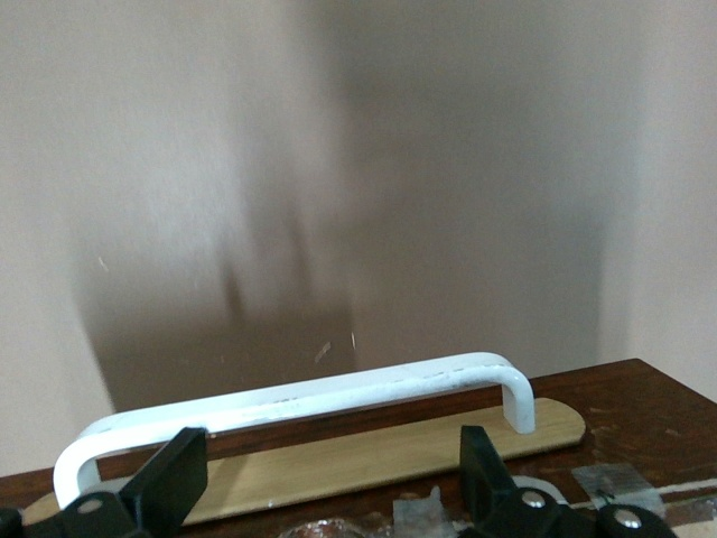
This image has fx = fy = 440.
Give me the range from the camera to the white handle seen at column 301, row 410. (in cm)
About 15.2 cm
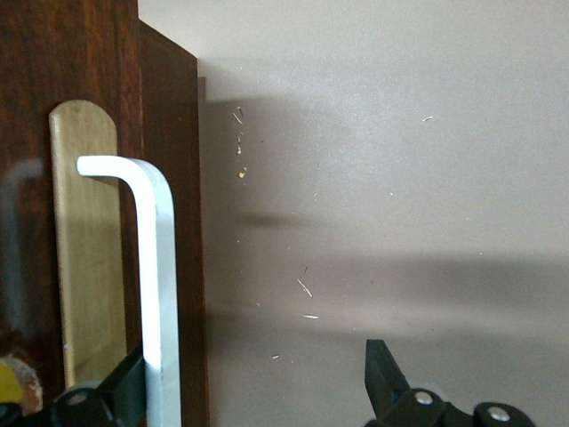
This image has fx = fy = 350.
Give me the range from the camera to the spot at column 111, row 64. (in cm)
About 14.8 cm
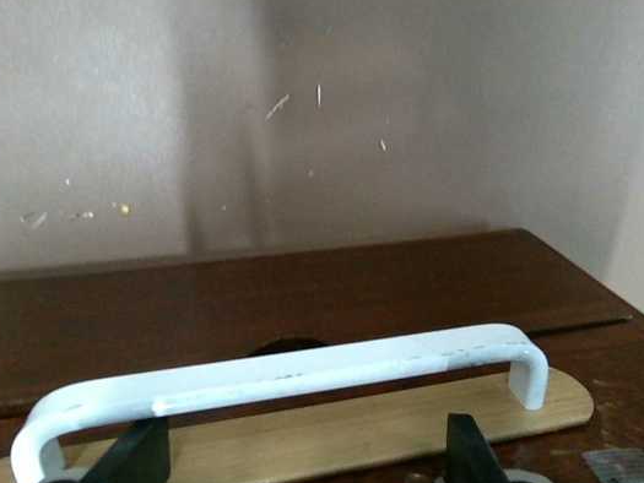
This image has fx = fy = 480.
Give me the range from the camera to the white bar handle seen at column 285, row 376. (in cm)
About 14.2 cm
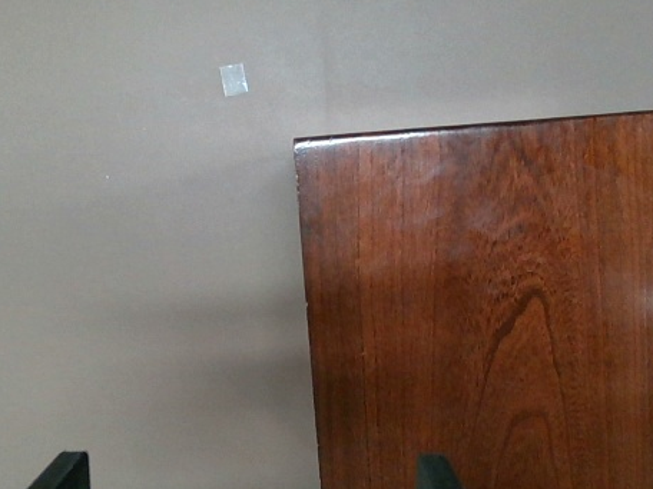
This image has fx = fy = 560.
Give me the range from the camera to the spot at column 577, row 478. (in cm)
About 40.9 cm
